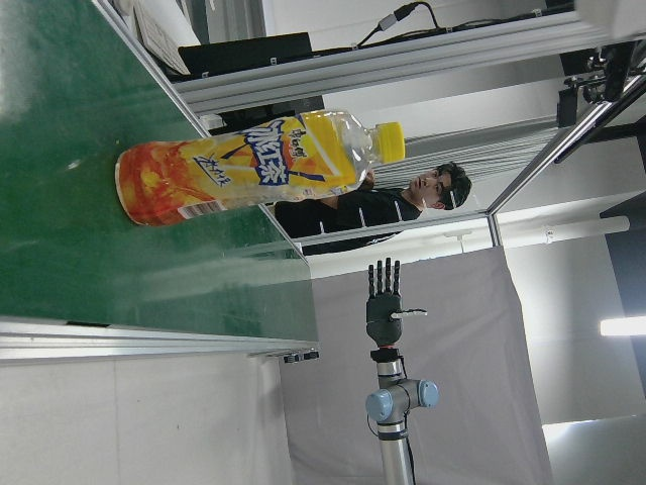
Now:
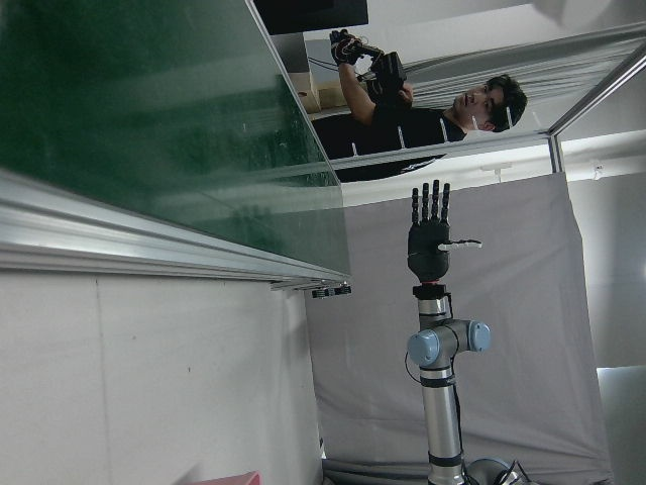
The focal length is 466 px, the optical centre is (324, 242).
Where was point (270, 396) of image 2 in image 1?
[245, 453]
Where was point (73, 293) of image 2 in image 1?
[98, 369]
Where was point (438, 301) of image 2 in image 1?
[393, 363]
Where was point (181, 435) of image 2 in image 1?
[170, 482]
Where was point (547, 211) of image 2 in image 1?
[490, 280]
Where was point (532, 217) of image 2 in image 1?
[477, 285]
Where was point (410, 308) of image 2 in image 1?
[371, 370]
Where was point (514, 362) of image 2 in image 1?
[468, 417]
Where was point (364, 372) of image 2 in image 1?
[335, 431]
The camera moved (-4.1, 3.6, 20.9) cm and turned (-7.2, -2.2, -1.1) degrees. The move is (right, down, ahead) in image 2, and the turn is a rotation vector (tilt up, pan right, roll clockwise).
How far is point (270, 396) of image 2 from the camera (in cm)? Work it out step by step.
Same point in image 1: (245, 453)
Lens distortion: small
Corrected for the turn = (245, 453) rotated by (7.2, 2.2, 1.1) degrees = (263, 384)
Disparity in y = 384 - 396 = -12 px
Pixels from centre = 384 - 242 = 142 px
Depth = (focal length · move down - pixels from centre · move ahead) / disparity = (466 · 3.6 - 142 · 20.9) / (-12) = (1677.6 - 2967.8) / (-12) = -1290.2 / (-12) = 107.5 cm
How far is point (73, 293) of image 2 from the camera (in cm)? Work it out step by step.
Same point in image 1: (98, 369)
Lens distortion: small
Corrected for the turn = (98, 369) rotated by (7.2, 2.2, 1.1) degrees = (123, 302)
Disparity in x = 123 - 73 = 50 px
Pixels from centre = 123 - 324 = -201 px
Depth = (focal length · move right - pixels from centre · move ahead) / disparity = (466 · (-4.1) - (-201) · 20.9) / 50 = (-1910.6 - (-4200.9)) / 50 = 2290.3 / 50 = 45.8 cm
